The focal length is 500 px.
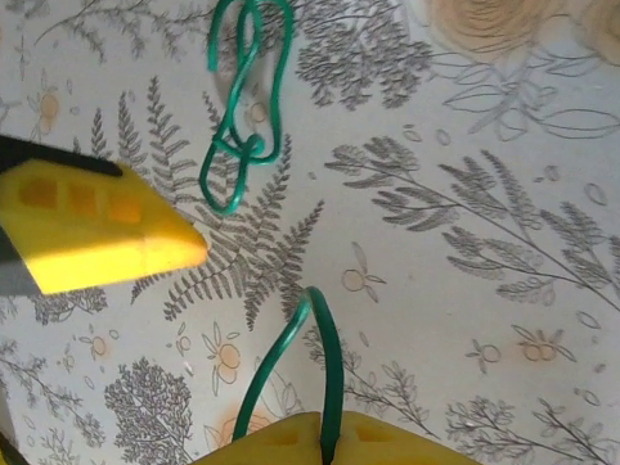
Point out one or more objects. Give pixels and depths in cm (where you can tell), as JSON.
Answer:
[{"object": "table", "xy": [573, 197], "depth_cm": 14.4}, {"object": "green cable", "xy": [332, 357]}]

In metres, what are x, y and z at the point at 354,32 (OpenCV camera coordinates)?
(0.015, -0.068, 0.172)

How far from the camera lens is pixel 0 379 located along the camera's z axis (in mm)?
292

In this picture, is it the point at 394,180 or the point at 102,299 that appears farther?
the point at 102,299

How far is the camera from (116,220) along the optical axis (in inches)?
5.91

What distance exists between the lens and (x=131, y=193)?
0.157 m

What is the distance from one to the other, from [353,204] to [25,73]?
0.634ft

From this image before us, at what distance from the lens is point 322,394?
18.9 centimetres

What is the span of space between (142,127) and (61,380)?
0.473 feet

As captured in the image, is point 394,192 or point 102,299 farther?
point 102,299

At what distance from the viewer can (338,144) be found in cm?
17.8

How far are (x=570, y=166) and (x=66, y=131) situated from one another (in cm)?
22.2

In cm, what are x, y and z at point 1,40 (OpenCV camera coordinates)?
(-16.1, -10.0, 26.5)

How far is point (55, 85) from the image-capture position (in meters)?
0.247

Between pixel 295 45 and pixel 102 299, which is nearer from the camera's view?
pixel 295 45

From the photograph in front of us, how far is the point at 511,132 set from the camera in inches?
5.94

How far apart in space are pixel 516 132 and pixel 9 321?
0.279 meters

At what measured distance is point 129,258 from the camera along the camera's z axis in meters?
0.162
